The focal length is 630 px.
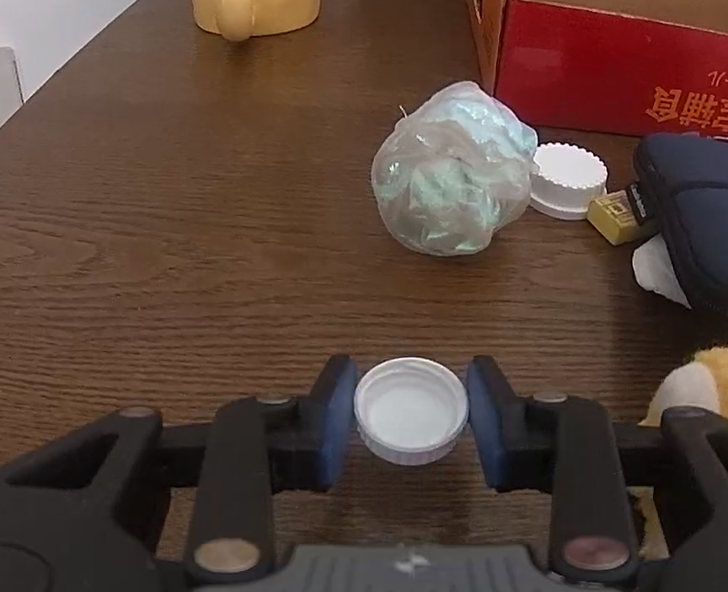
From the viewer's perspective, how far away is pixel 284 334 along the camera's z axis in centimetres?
21.4

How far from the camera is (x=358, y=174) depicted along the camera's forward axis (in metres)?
0.28

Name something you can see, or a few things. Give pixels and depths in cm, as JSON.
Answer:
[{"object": "worktop", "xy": [80, 201], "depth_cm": 26.4}, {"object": "small white cap", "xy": [411, 411], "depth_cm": 13.0}, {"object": "crumpled plastic bag", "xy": [451, 168], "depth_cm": 21.2}]

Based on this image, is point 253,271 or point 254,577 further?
point 253,271

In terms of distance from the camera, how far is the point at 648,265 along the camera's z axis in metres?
0.23

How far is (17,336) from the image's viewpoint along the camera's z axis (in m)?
0.20

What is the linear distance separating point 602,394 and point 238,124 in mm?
224

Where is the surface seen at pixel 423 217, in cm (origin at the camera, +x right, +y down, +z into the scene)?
(2.1, -2.8, 22.3)

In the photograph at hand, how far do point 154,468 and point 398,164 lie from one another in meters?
0.15

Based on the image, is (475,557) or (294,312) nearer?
(475,557)

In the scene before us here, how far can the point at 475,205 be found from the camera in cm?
21.6

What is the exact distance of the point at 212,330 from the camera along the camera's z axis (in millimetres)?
213

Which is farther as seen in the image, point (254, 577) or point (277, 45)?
point (277, 45)

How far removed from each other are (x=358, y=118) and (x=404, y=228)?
4.58 inches

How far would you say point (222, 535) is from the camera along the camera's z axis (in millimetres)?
67

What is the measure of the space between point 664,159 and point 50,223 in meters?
0.26

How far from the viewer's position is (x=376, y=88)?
1.154ft

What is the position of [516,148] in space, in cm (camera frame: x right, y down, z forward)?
(5.5, -5.3, 21.9)
